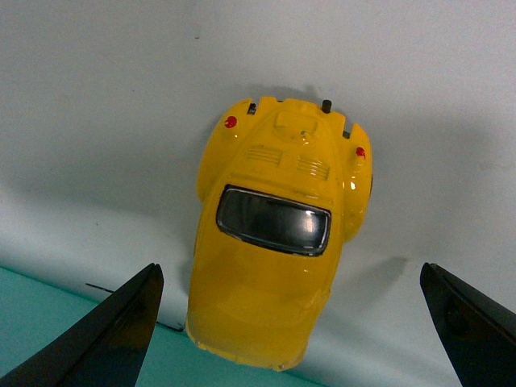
Measured across, the yellow toy car comes to 35mm.
The yellow toy car is at a depth of 75mm.
